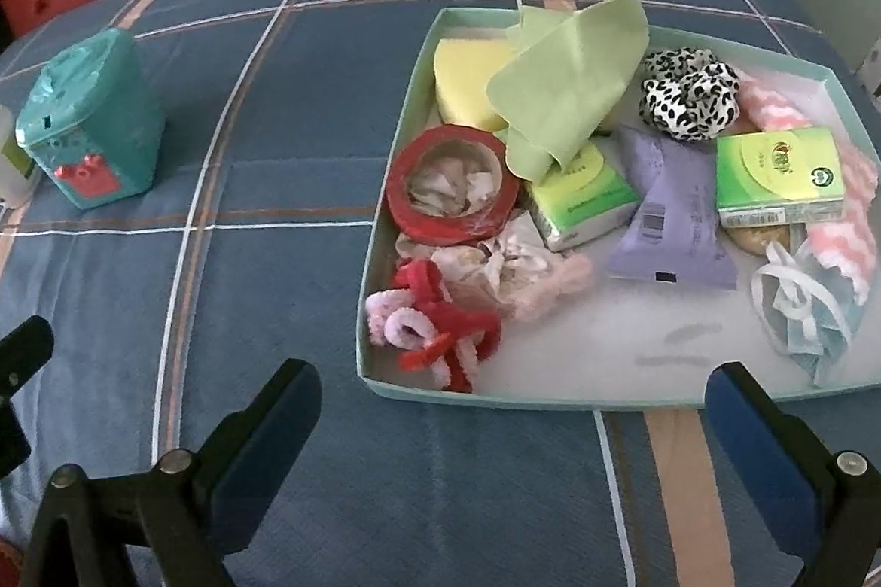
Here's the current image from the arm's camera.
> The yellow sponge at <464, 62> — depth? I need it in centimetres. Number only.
24.0
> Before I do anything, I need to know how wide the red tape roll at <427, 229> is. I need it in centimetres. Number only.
5.3
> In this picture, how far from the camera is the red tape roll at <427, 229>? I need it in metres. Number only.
0.185
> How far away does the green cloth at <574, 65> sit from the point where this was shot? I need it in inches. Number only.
8.3
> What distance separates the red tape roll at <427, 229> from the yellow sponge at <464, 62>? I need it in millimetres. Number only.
107
